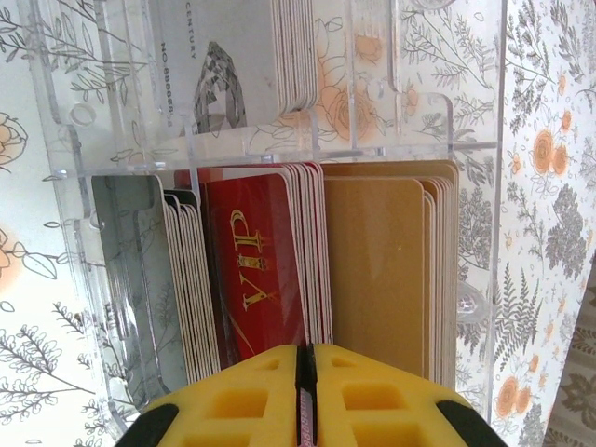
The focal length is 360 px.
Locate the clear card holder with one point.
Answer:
(447, 112)

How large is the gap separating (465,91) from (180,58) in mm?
215

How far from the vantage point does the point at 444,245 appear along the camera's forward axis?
8.6 cm

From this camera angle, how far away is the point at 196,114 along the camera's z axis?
0.341 feet

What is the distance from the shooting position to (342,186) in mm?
94

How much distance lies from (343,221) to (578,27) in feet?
1.326

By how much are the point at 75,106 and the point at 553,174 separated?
0.399 meters

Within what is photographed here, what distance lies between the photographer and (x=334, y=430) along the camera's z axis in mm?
55

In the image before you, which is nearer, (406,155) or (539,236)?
(406,155)

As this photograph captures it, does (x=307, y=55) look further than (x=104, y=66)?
No

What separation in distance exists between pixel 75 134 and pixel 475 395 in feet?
1.144

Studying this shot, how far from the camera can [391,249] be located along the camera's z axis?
3.49 inches

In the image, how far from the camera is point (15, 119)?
115mm

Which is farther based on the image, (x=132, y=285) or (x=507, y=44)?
(x=507, y=44)

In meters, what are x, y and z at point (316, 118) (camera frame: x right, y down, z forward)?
(0.008, -0.051, 0.178)

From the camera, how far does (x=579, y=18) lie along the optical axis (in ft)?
1.132

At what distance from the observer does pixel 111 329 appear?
13.9cm

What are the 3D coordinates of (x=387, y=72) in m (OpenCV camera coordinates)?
(0.050, -0.086, 0.207)
